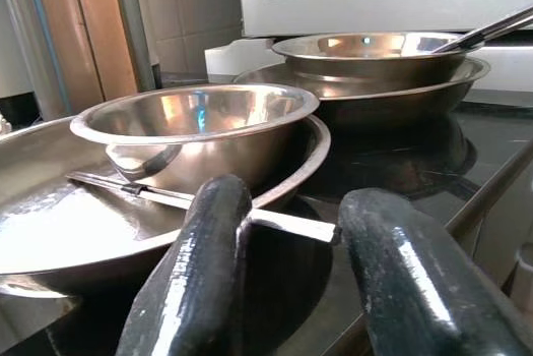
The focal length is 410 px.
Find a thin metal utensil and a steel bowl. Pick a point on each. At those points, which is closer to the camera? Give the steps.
Thin metal utensil: at (315, 229), depth ~ 10.1 cm
Steel bowl: at (376, 61), depth ~ 26.1 cm
Depths: 10.1 < 26.1
Answer: thin metal utensil
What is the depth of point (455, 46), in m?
0.282
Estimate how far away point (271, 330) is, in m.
0.130
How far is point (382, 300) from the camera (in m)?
0.068
